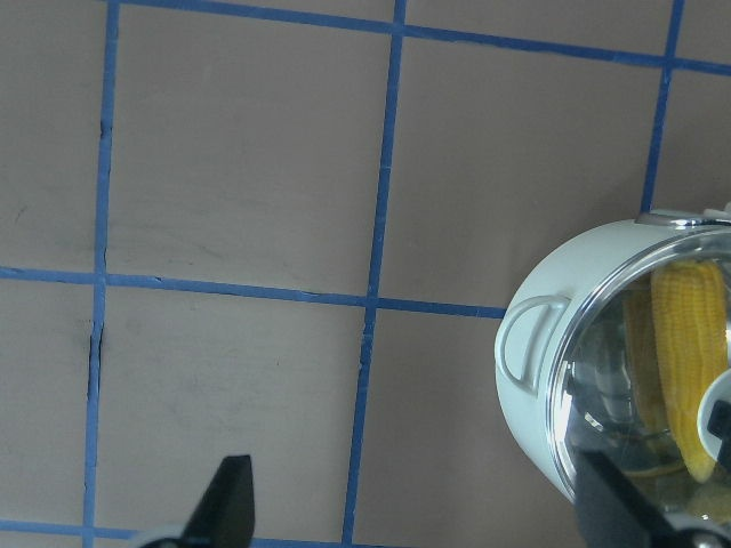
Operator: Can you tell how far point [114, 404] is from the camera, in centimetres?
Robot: Approx. 47.9 cm
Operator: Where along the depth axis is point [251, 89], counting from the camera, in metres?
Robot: Approx. 0.455 m
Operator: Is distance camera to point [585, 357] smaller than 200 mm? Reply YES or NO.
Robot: NO
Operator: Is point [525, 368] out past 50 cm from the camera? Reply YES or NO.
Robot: NO
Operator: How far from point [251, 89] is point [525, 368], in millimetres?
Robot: Approx. 321 mm
